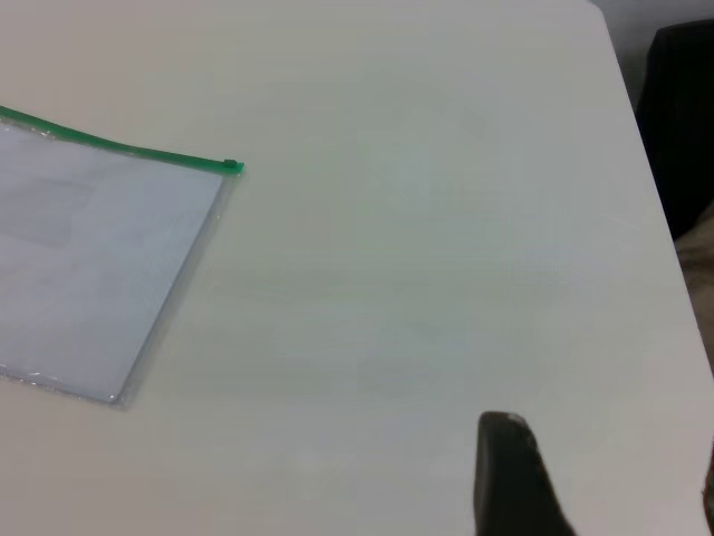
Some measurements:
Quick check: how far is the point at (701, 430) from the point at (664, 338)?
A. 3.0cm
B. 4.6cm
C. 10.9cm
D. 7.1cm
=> D
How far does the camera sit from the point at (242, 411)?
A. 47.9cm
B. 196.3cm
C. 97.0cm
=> A
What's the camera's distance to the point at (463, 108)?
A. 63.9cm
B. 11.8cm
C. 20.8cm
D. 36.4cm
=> A
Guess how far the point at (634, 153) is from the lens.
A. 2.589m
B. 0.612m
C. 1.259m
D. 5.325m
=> B
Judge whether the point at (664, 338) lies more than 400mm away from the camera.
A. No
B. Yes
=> B
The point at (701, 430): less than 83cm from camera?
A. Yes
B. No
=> A
